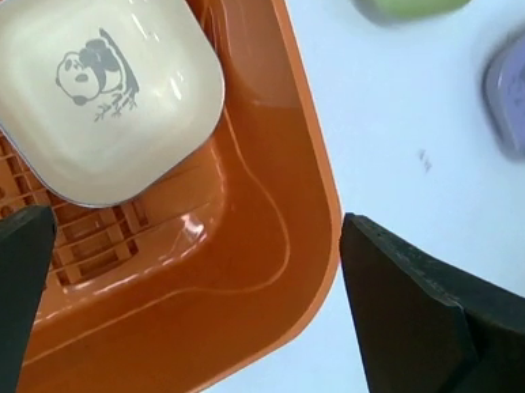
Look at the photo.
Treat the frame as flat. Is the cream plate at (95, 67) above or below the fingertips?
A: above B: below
A
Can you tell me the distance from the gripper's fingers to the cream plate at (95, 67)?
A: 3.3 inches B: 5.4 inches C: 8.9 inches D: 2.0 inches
C
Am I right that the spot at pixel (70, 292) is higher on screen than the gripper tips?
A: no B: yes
A
